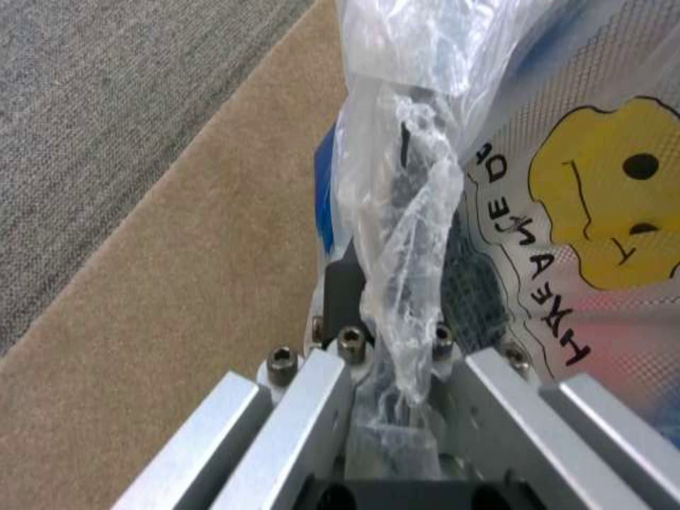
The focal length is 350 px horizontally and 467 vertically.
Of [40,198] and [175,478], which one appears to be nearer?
[175,478]

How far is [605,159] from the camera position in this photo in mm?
179

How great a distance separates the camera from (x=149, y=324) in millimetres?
368

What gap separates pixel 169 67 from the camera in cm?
46.6

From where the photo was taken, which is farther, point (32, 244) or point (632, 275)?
point (32, 244)

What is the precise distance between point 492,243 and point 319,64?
0.368 m

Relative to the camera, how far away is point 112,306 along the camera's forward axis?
1.195 feet

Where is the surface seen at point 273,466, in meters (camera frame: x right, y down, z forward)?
(-0.012, 0.030, 0.066)

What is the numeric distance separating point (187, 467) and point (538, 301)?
0.786 feet

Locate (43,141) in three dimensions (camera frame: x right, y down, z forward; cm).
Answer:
(-34.4, -10.1, 39.9)

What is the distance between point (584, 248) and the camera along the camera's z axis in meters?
0.210

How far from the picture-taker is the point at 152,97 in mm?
447

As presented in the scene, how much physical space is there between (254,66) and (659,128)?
463mm

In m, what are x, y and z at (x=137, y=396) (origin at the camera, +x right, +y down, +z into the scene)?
(-0.204, 0.106, 0.347)

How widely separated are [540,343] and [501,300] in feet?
0.113

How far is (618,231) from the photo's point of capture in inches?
7.55

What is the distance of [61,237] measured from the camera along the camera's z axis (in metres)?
0.375

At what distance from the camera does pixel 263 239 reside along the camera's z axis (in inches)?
16.72

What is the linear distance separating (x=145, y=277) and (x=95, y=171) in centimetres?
12.0

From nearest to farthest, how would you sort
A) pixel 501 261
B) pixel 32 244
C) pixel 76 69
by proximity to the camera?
pixel 501 261 < pixel 32 244 < pixel 76 69

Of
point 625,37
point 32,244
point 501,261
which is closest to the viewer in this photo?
point 625,37

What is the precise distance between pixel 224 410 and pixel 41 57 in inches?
20.94

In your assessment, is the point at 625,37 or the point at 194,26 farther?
the point at 194,26
